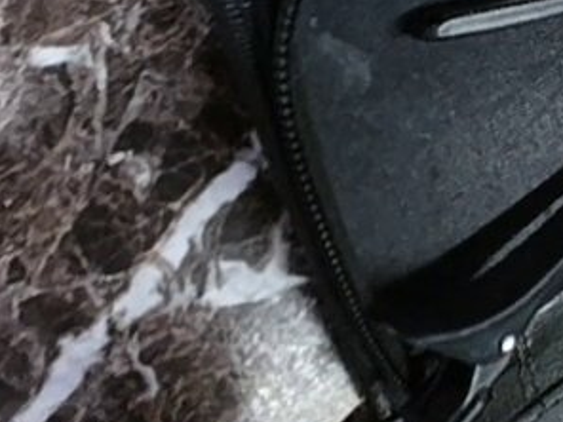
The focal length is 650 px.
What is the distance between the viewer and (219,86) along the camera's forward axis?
119 mm

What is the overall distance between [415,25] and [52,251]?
0.243ft

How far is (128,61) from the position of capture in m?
0.114

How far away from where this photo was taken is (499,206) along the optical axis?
118 millimetres

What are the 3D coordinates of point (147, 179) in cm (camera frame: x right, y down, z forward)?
(-2.4, -0.5, 11.7)

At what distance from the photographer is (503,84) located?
110 mm

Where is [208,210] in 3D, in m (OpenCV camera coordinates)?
(-0.014, 0.000, 0.120)

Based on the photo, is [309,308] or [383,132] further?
[309,308]

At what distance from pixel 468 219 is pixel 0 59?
0.293ft

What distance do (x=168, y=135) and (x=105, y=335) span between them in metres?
0.039

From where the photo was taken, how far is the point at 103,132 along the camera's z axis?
11.4cm

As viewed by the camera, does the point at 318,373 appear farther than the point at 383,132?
Yes

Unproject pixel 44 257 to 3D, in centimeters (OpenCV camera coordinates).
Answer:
(-4.3, 0.9, 11.3)

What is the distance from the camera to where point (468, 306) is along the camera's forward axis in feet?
0.355

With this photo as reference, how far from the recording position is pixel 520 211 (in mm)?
119

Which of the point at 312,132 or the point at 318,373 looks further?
the point at 318,373

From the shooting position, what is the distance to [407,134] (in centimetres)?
10.5

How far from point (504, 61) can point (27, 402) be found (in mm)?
108

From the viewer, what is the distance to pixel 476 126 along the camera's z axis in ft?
0.362

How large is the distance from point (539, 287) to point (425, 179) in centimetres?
2.9
